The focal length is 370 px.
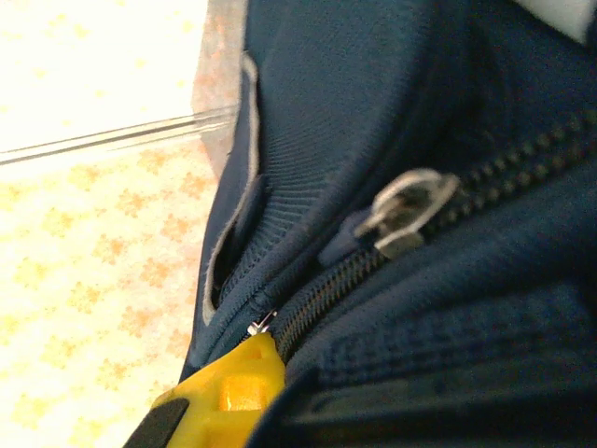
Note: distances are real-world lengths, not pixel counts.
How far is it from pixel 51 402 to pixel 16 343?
4.49 inches

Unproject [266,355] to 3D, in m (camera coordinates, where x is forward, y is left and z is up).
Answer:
(0.080, 0.008, -0.030)

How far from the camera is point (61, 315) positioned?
620 mm

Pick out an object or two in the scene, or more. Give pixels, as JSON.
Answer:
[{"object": "zip slider", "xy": [406, 213]}]

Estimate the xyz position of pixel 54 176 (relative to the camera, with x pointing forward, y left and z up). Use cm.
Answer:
(65.0, 44.6, 7.9)

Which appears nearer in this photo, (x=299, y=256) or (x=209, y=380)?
(x=209, y=380)

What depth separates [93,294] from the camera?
2.112 feet

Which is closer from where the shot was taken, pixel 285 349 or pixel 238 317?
pixel 285 349

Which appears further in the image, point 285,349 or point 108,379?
point 108,379

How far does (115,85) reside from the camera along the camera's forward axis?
545 mm

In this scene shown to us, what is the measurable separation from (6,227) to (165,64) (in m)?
0.391

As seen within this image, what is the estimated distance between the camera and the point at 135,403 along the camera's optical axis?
0.638 meters

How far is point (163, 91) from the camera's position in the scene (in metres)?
0.610

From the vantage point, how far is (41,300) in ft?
2.015

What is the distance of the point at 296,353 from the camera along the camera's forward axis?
0.260ft

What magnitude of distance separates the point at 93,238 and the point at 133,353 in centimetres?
22.0

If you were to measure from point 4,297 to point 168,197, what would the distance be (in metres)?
0.311

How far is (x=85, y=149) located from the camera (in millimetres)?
658
